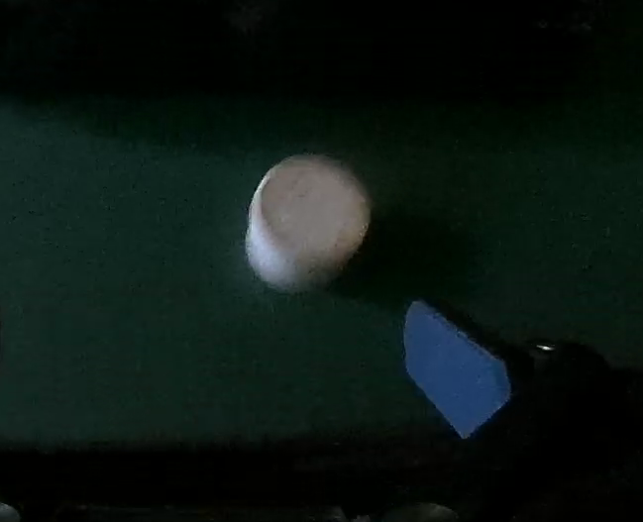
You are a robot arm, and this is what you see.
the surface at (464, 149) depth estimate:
30.5 centimetres.
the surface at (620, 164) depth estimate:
32.0 centimetres.
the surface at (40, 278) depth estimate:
24.4 centimetres.
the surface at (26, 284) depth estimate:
24.1 centimetres.
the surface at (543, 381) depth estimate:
9.3 centimetres.
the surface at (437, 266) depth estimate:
27.8 centimetres.
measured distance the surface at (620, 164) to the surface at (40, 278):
25.2 centimetres.
